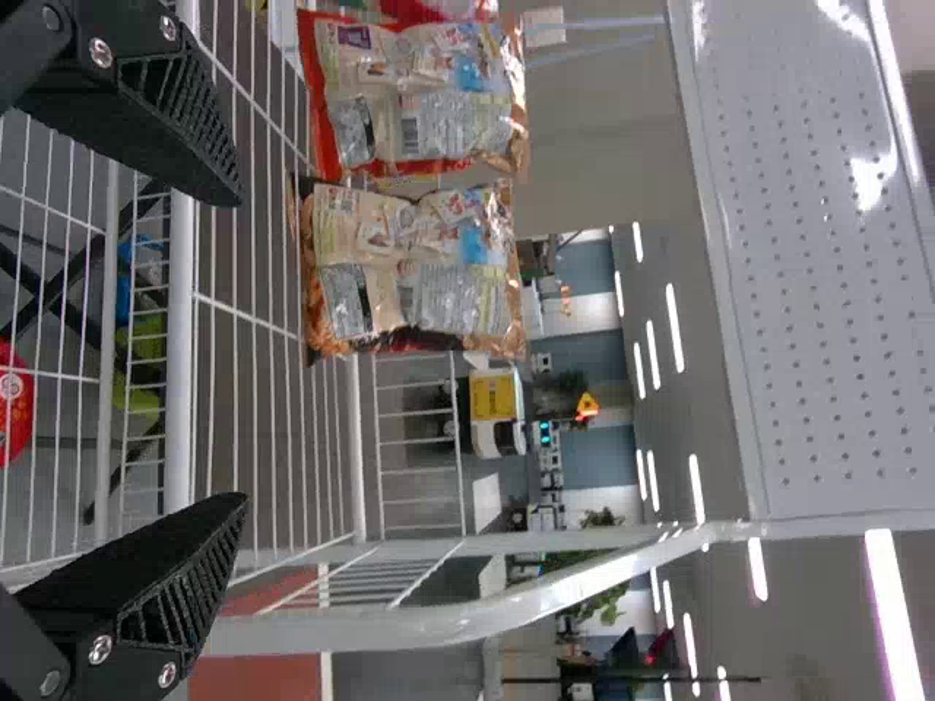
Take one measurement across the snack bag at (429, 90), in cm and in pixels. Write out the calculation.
True size ≈ 19.7 cm
Edge pixels: (313, 95), (523, 86)
Apparent size = √((523 − 313)² + (95 − 86)²) = 210 px
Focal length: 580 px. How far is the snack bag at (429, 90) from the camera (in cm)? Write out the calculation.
Depth = focal length × true size ÷ apparent size = 580 × 19.7 ÷ 210 = 54.4 cm
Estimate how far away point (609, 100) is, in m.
1.662
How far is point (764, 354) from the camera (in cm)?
49.8
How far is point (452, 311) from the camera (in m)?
0.494
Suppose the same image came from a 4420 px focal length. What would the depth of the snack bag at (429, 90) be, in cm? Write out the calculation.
Depth = focal length × true size ÷ apparent size = 4420 × 19.7 ÷ 210 = 414.6 cm
